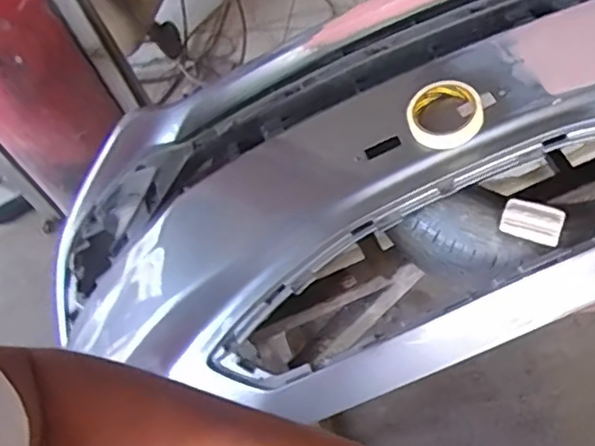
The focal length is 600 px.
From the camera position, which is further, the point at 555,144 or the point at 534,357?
the point at 534,357

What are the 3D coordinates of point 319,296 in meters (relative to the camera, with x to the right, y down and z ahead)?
(0.035, 0.110, 0.914)

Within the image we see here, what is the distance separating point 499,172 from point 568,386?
3.022 feet

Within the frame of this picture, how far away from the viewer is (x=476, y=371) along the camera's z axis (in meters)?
1.49

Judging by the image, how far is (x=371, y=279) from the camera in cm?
92.7

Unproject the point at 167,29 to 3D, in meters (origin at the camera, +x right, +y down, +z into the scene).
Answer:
(-0.532, -0.805, 2.576)

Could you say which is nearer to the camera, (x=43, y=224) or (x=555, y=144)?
(x=555, y=144)

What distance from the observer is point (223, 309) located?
839mm

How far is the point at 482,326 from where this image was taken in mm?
709

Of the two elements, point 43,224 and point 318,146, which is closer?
point 318,146

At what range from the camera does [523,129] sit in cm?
73.9

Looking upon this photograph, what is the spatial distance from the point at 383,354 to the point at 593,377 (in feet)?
3.18

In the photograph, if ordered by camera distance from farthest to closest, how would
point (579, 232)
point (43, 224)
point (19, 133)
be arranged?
point (43, 224) > point (19, 133) > point (579, 232)

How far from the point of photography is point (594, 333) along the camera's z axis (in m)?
1.48

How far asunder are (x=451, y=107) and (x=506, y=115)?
8.3 centimetres

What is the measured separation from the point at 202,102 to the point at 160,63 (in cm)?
164.5

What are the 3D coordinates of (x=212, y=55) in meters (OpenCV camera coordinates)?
(-0.344, -0.694, 2.536)

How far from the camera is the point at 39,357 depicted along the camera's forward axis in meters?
0.42

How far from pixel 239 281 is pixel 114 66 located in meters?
0.91

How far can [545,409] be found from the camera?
1.42 metres

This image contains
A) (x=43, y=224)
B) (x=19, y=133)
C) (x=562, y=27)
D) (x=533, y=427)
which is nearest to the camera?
(x=562, y=27)

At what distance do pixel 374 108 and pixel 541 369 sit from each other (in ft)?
3.13

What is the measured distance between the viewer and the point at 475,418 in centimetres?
142.7
